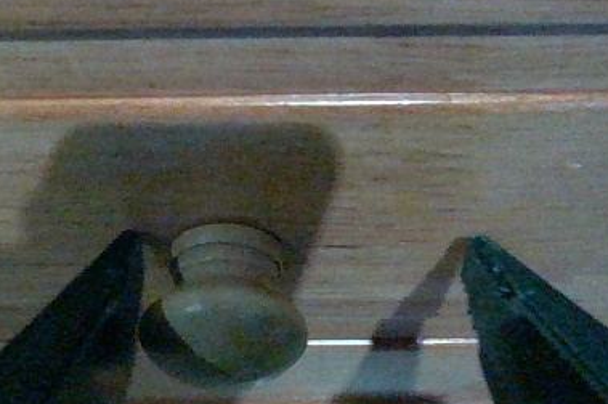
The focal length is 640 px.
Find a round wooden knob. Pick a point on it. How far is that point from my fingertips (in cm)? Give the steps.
Where the fingertips would meet: pixel (299, 257), depth ≈ 10.2 cm
Round wooden knob: pixel (222, 307), depth ≈ 8.5 cm
Forward = object depth − fingertip depth = 8.5 − 10.2 = -1.7 cm
Right of the fingertips ≈ -1.2 cm
Down from the fingertips ≈ 0.3 cm
Distance = √(forward² + right² + down²) = √((-1.7)² + (-1.2)² + 0.3²) = 2.1 cm
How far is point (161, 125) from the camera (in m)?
0.08
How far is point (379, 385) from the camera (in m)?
0.14
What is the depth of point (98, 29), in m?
0.07
